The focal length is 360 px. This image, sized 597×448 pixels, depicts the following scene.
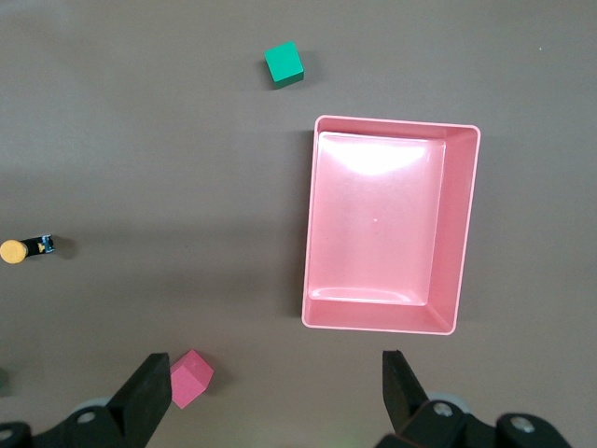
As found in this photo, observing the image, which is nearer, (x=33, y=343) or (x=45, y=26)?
(x=45, y=26)

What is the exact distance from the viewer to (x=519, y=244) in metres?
0.646

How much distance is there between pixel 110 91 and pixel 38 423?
657 millimetres

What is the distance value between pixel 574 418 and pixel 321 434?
490 mm

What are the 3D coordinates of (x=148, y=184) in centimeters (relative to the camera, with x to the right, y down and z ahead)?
(-27.0, -7.3, 63.8)

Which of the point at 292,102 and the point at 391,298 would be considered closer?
the point at 292,102

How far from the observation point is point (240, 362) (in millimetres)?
685

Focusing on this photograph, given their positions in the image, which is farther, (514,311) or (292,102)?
(514,311)

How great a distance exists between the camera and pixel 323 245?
25.58 inches

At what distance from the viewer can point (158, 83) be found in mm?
613

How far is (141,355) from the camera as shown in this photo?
685 mm

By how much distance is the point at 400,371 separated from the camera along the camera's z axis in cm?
12.8

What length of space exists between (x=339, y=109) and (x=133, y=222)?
41.5cm

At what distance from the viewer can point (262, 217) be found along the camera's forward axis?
645 millimetres

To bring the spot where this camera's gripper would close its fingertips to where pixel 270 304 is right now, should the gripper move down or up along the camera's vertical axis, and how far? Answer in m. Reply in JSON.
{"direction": "down", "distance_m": 0.087}

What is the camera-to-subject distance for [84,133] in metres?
0.626

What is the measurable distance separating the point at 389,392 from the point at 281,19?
2.023ft

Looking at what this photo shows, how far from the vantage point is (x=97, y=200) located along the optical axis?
0.643 meters

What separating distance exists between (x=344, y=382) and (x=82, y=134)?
0.657 m

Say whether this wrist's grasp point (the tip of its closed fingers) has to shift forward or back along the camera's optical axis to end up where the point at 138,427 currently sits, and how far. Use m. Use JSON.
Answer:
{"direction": "back", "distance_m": 0.044}

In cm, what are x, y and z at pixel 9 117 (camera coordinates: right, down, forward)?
(-50.7, -18.9, 62.3)

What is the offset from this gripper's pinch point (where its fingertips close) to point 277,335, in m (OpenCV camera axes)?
(-0.033, 0.147, 0.513)

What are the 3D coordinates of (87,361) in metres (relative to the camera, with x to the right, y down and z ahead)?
(-0.411, 0.262, 0.688)

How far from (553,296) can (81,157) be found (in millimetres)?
890

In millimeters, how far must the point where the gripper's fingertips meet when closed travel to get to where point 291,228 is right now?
486
